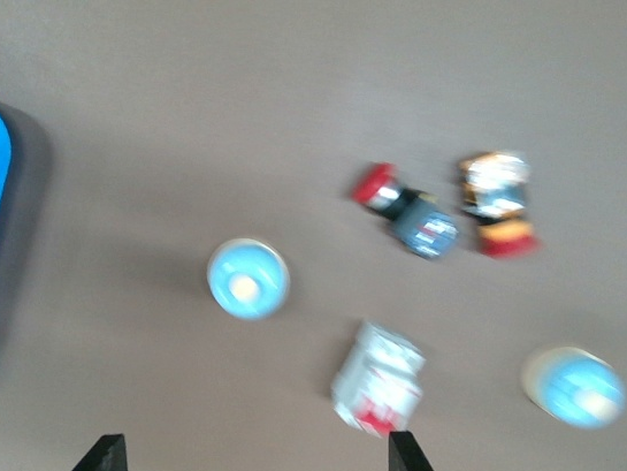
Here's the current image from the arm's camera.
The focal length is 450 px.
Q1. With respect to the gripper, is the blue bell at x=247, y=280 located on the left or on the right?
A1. left

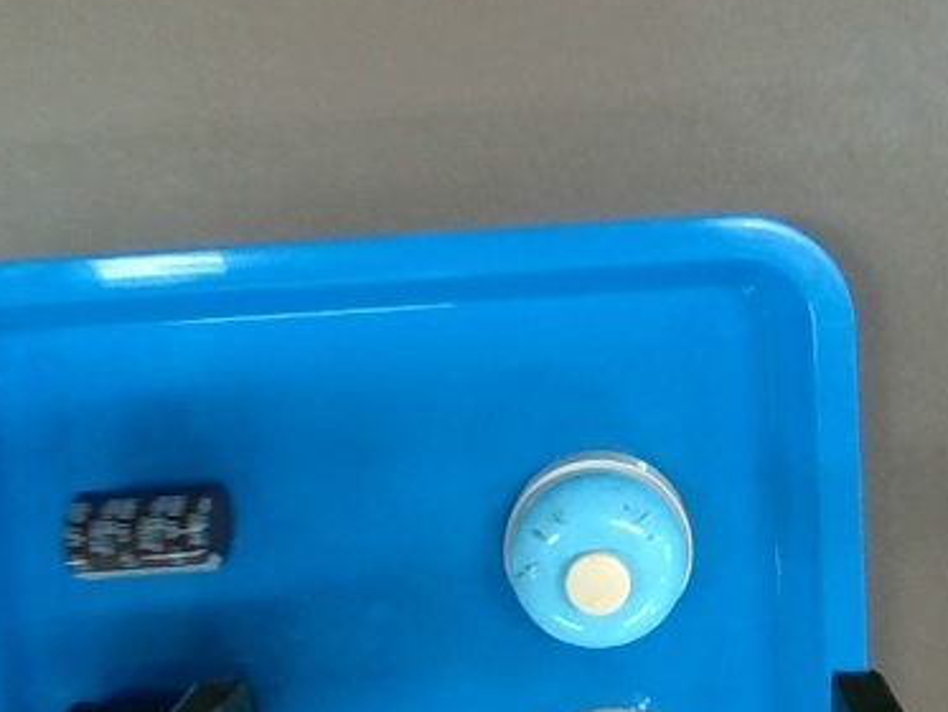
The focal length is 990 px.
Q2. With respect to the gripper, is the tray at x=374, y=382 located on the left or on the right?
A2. left

